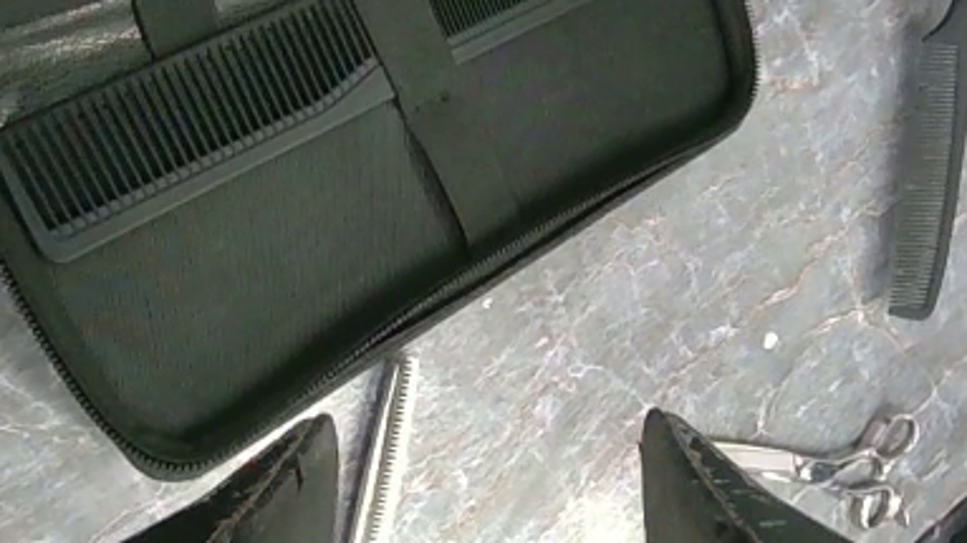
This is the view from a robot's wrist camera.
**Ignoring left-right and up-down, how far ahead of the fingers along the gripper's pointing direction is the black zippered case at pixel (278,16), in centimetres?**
12.2 cm.

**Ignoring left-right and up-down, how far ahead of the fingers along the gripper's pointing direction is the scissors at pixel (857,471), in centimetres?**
14.2 cm.

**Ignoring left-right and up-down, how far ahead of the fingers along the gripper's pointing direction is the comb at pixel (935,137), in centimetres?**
24.2 cm.

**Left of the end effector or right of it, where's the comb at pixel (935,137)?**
Right.

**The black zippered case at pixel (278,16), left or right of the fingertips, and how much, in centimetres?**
Left by 5.0 cm.

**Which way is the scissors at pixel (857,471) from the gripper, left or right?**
Right.

